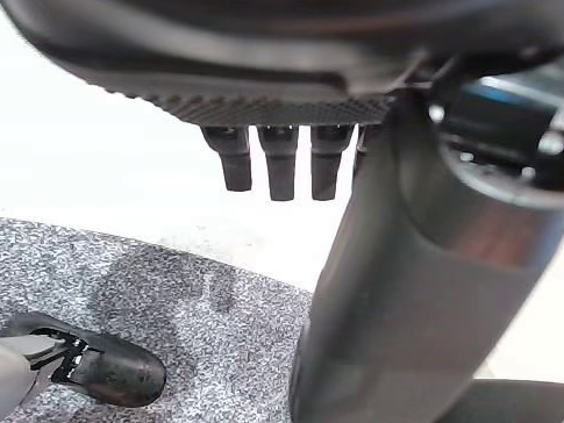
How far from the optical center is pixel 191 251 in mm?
523

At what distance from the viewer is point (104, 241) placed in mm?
492

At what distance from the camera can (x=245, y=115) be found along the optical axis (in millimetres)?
85

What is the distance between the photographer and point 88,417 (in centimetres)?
44.3

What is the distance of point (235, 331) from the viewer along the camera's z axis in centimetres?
51.3

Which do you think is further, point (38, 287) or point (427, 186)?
point (38, 287)

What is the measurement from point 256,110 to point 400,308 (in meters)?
0.053

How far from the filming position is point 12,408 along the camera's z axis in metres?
0.276

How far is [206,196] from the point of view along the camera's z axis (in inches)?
21.59

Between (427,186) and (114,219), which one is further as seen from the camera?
(114,219)

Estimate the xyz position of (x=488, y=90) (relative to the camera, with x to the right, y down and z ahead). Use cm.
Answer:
(2.9, -1.7, 4.7)

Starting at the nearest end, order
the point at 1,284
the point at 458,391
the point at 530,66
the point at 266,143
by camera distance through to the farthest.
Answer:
the point at 530,66 < the point at 458,391 < the point at 266,143 < the point at 1,284

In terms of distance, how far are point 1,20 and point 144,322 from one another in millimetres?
468

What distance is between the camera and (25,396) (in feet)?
0.981

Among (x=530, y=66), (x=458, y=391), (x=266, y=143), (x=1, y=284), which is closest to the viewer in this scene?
(x=530, y=66)

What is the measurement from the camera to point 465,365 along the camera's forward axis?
6.3cm

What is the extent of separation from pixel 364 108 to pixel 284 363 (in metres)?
0.512

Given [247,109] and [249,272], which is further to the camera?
[249,272]

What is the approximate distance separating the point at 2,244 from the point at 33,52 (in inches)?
10.69

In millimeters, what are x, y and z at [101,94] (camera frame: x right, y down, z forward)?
(-262, -171, 536)

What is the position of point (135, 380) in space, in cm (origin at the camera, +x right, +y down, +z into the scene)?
(-17.9, 20.8, 44.7)

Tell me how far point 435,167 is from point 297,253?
0.528 metres

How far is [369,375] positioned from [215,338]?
469 mm
